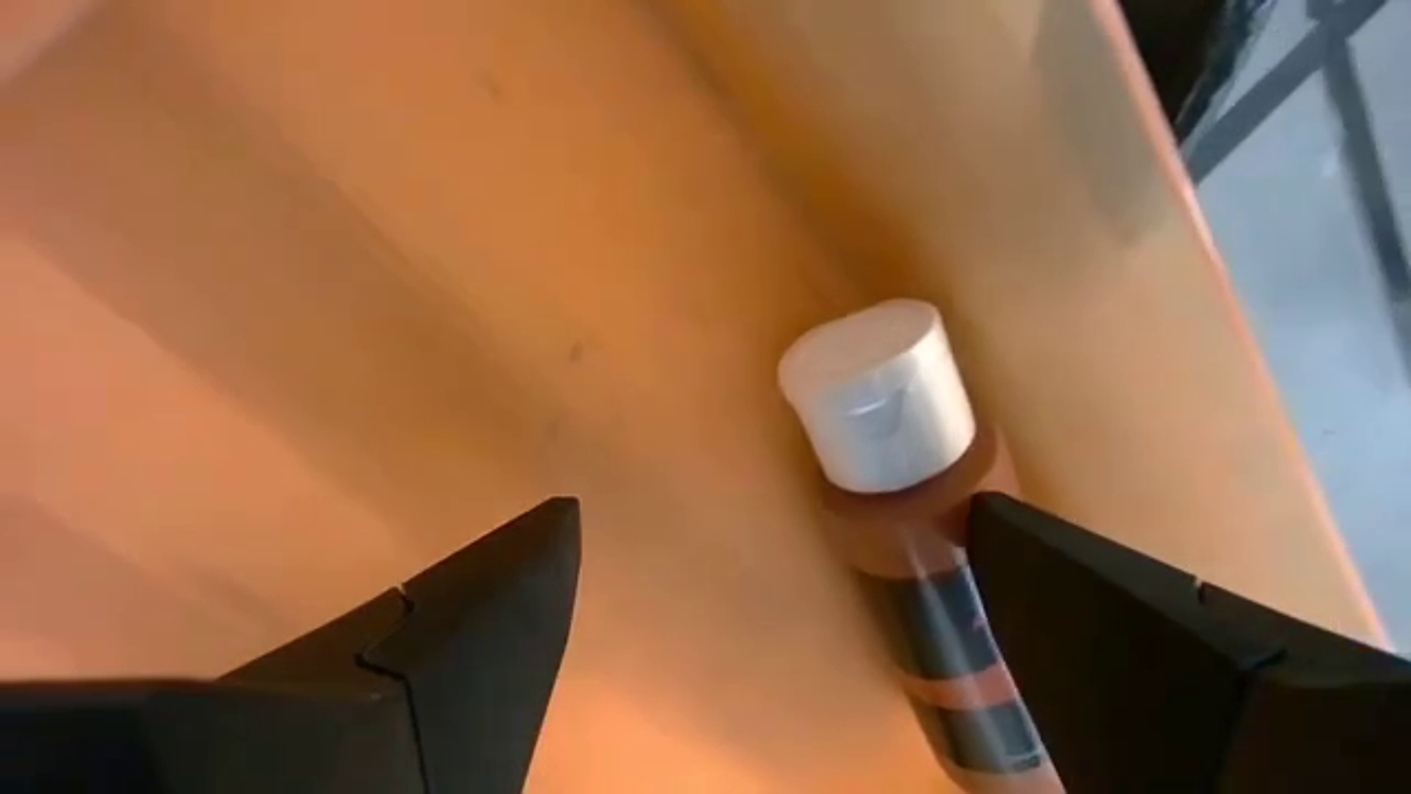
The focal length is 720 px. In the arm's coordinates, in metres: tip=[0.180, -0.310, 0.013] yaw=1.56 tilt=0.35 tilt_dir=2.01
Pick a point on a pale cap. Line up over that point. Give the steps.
Pale cap: pixel (887, 411)
Spot straight below the gripper: (738, 472)
Gap right in the picture ≈ 0.014 m
Gap up in the picture ≈ 0.016 m
Picture right, in the arm's axes = (cos(yaw), sin(yaw)) = (cos(1.56), sin(1.56)) = (0.011, 1.000)
Picture up, in the arm's axes = (-sin(yaw), cos(yaw)) = (-1.000, 0.011)
Move = gap right × picture right + gap up × picture up = 0.014 × (0.011, 1.000) + 0.016 × (-1.000, 0.011) = (-0.016, 0.014) m
Target = tip + move = (0.180, -0.310) + (-0.016, 0.014) = (0.164, -0.296) m
Distance to move = √((-0.016)² + 0.014²) = 0.021 m
Lined up to begin with (within 0.02 m)? 0.021 ≥ 0.02, so no
